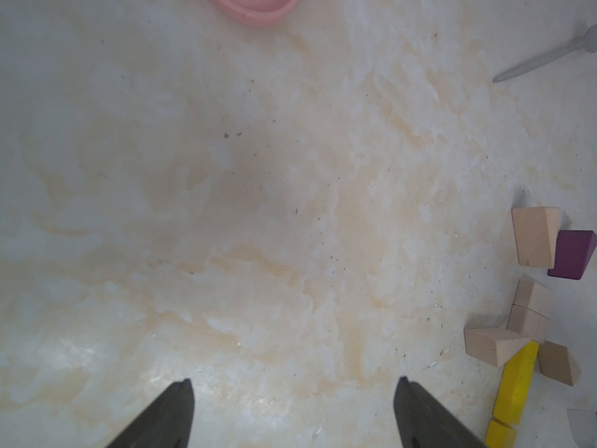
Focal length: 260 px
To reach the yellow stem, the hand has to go right.
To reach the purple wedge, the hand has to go right.
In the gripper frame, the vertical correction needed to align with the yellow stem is 166 mm down.
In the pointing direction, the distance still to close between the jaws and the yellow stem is 117 mm.
